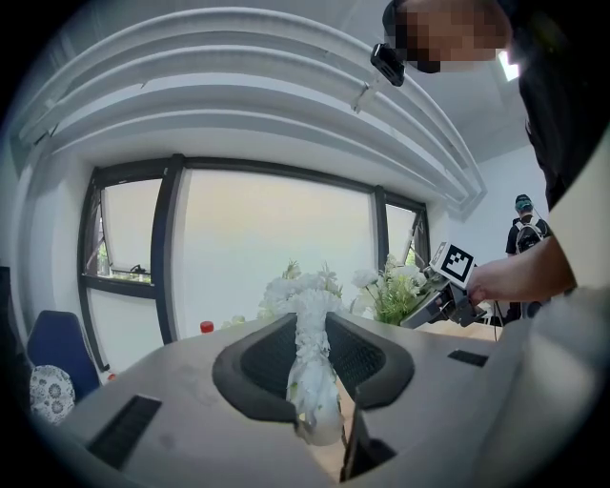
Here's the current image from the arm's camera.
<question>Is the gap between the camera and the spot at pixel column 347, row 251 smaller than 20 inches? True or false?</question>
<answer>false</answer>
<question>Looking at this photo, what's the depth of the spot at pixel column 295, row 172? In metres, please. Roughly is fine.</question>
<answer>0.96 metres</answer>
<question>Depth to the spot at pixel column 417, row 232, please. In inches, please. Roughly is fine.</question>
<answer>60 inches</answer>
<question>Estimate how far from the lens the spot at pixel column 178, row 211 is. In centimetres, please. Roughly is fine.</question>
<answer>73 centimetres</answer>
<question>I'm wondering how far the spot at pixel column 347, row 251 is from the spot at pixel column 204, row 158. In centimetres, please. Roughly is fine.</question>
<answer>124 centimetres</answer>
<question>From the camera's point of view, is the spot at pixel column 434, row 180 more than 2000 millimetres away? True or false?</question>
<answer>false</answer>
